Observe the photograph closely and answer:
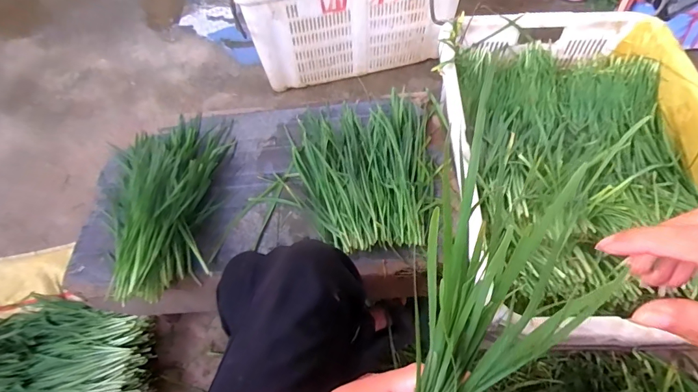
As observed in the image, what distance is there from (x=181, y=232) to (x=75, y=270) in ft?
0.765

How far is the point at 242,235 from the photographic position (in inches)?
28.96

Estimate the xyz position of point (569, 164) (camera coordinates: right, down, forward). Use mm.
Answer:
(409, -58, 735)

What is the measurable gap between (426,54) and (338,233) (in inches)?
34.59

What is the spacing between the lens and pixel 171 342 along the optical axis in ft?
2.983

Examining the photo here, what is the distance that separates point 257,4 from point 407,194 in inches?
28.66

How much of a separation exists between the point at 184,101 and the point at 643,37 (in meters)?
1.391

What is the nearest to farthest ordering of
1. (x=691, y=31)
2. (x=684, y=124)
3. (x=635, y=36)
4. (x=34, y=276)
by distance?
(x=684, y=124)
(x=635, y=36)
(x=34, y=276)
(x=691, y=31)

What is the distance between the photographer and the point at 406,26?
124.0 centimetres

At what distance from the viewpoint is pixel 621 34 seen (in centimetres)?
89.7

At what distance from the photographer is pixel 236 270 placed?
56.1cm

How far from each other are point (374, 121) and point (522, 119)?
31.6 cm

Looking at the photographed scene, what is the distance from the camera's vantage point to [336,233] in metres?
0.679

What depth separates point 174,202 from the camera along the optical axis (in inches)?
28.06

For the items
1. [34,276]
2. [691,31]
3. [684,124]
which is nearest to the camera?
[684,124]

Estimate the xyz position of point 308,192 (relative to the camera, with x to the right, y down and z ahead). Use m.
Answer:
(-0.078, -0.007, 0.763)

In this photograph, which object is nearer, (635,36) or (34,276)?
(635,36)

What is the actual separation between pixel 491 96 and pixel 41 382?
1.115 m

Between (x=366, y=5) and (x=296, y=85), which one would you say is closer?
(x=366, y=5)

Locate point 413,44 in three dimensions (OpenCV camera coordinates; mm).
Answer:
(209, -495, 1294)

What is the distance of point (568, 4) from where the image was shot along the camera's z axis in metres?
1.499

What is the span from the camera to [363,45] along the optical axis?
4.120 ft

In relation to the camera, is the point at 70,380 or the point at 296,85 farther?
the point at 296,85
